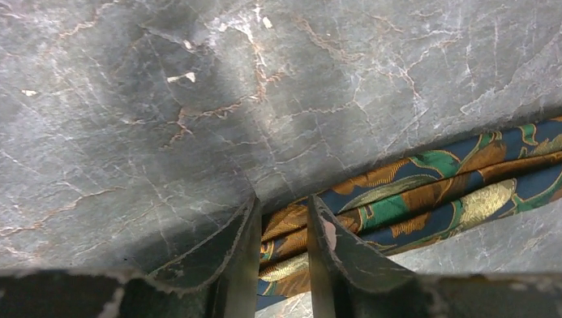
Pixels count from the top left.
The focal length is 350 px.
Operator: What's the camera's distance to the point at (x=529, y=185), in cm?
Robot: 19.3
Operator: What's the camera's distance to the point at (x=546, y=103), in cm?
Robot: 18.4
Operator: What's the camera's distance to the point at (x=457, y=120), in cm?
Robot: 16.8
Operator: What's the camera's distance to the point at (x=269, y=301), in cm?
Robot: 17.5
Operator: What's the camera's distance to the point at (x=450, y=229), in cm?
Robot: 18.7
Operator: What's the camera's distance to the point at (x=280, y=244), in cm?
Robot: 15.9
